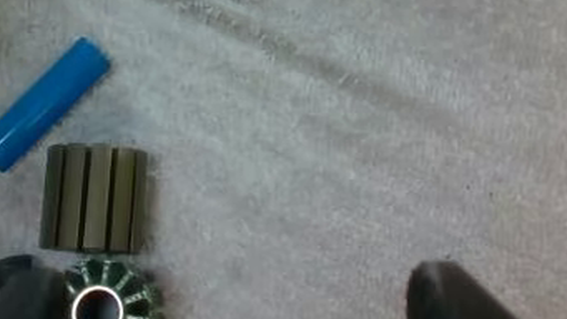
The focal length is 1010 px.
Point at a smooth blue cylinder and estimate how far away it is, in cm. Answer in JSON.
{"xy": [82, 65], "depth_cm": 42.2}
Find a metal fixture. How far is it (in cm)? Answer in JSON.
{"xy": [115, 314], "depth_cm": 37.1}
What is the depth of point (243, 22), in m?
0.43
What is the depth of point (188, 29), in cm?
43.7
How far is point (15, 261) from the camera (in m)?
0.41
